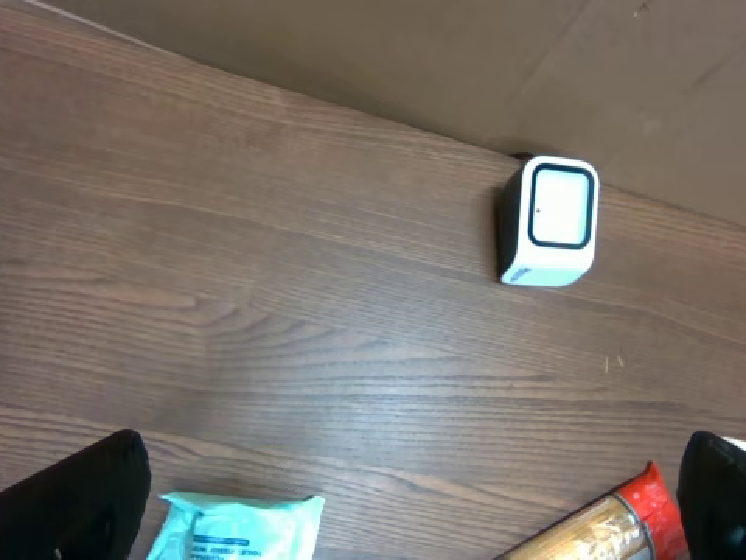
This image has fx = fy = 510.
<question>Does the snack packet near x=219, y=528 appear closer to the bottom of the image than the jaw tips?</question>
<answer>Yes.</answer>
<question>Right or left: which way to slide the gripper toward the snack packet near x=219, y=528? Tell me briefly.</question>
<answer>Left, judging by the image.</answer>
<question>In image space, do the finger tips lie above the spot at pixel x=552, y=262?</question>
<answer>No.</answer>
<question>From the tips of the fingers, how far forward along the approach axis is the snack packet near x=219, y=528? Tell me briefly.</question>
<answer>Roughly 205 mm.</answer>
